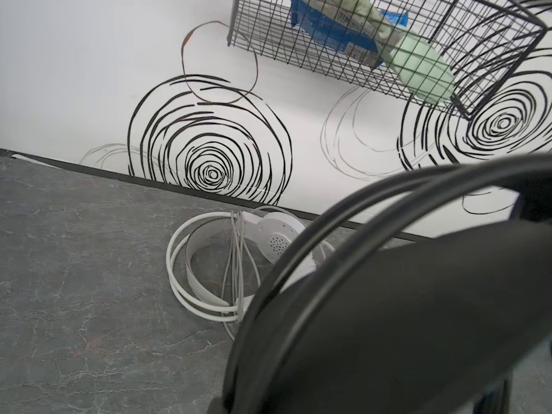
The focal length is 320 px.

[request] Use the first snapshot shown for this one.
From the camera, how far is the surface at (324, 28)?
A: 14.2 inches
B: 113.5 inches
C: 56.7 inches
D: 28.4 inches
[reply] A: 14.2 inches
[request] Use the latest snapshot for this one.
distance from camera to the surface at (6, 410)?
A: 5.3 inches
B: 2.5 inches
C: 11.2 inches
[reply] C: 11.2 inches
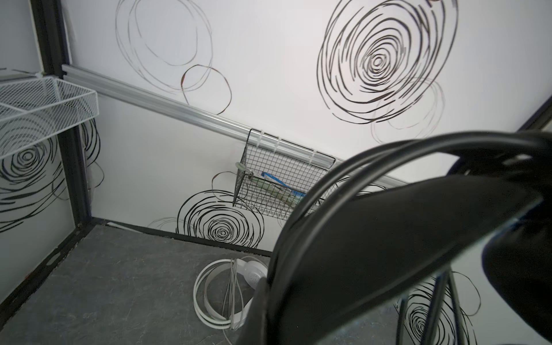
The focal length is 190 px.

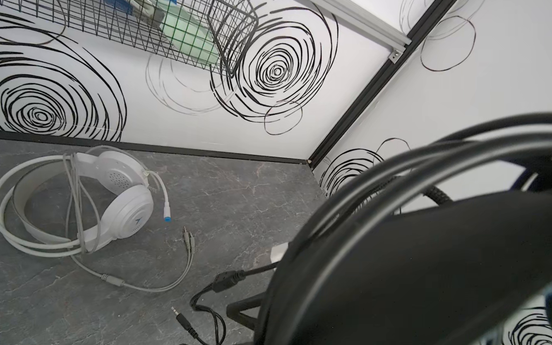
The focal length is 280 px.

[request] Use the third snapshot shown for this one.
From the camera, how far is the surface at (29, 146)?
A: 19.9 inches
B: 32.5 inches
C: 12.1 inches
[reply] A: 19.9 inches
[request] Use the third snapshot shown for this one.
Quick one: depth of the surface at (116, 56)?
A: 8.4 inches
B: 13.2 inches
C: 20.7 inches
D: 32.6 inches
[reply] C: 20.7 inches
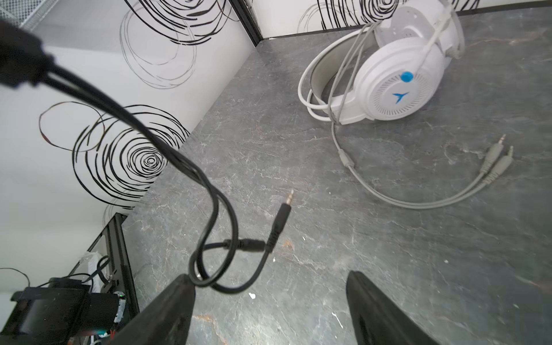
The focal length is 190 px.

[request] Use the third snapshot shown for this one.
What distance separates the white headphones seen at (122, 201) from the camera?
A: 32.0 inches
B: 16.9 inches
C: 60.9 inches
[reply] B: 16.9 inches
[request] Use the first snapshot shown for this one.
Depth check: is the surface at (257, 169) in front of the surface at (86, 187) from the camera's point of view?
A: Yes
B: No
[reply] B: No
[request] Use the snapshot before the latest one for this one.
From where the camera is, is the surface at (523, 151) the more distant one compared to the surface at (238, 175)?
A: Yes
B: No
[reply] B: No
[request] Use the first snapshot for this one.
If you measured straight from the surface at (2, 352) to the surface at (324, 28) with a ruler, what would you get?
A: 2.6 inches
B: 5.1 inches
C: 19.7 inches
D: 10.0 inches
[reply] C: 19.7 inches
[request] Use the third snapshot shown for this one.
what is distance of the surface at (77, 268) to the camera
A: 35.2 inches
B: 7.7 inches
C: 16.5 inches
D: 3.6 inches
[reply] C: 16.5 inches
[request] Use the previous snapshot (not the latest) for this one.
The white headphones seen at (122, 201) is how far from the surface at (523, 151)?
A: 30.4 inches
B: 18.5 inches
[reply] B: 18.5 inches
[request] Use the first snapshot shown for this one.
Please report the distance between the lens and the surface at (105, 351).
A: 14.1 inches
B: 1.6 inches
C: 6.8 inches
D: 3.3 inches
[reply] A: 14.1 inches
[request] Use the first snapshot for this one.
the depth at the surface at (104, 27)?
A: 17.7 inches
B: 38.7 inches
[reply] A: 17.7 inches
